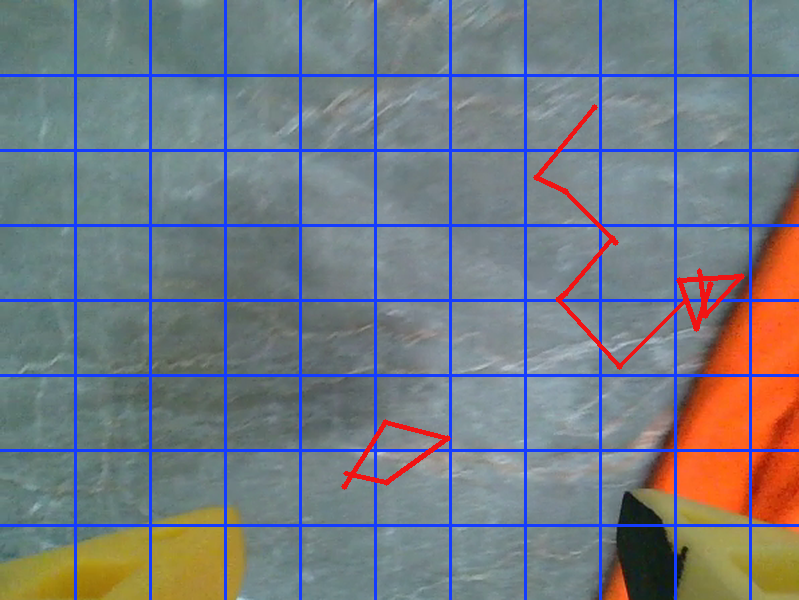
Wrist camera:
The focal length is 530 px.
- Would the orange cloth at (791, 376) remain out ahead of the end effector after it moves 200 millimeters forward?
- no
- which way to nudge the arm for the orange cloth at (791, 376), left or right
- I'd say right.
